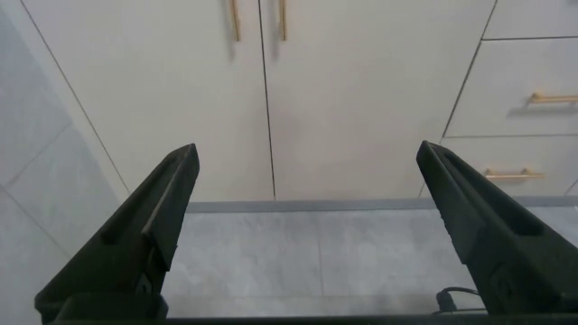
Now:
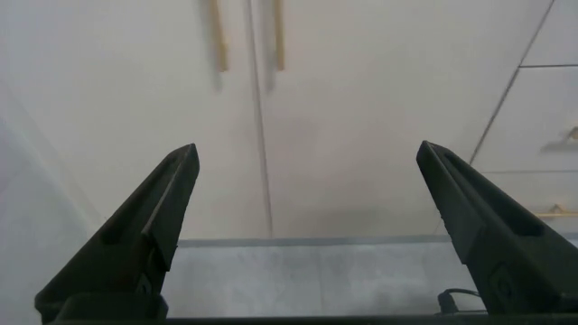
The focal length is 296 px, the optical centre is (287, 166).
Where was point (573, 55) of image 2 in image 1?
[524, 30]
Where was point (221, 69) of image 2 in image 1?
[235, 39]
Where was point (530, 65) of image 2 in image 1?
[491, 38]
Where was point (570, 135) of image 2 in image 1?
[529, 101]
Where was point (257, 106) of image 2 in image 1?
[264, 74]
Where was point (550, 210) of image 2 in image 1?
[520, 173]
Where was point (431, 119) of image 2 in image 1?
[410, 86]
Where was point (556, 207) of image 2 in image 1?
[525, 170]
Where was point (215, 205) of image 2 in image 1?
[226, 168]
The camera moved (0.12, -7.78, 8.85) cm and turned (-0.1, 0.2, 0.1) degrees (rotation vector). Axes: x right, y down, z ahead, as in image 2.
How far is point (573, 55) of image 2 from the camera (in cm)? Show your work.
In image 1: (524, 30)
Lens distortion: small
With the camera's turn undone = (524, 30) rotated by (0.1, -0.2, -0.1) degrees = (522, 29)
Shift in x = 522 − 573 = -51 px
Pixels from centre = 522 − 287 = 235 px
Depth = (focal length × move right − pixels from centre × move ahead) / shift = (296 × 0.12 − 235 × 8.85) / (-51) = (35.52 − 2079.75) / (-51) = -2044.23 / (-51) = 40.1 cm
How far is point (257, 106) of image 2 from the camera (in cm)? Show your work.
In image 1: (264, 74)
Lens distortion: small
With the camera's turn undone = (264, 74) rotated by (0.1, -0.2, -0.1) degrees = (263, 73)
Shift in y = 73 − 106 = -33 px
Pixels from centre = 73 − 166 = -93 px
Depth = (focal length × move down − pixels from centre × move ahead) / shift = (296 × (-7.78) − (-93) × 8.85) / (-33) = (-2302.88 − (-823.05)) / (-33) = -1479.83 / (-33) = 44.8 cm
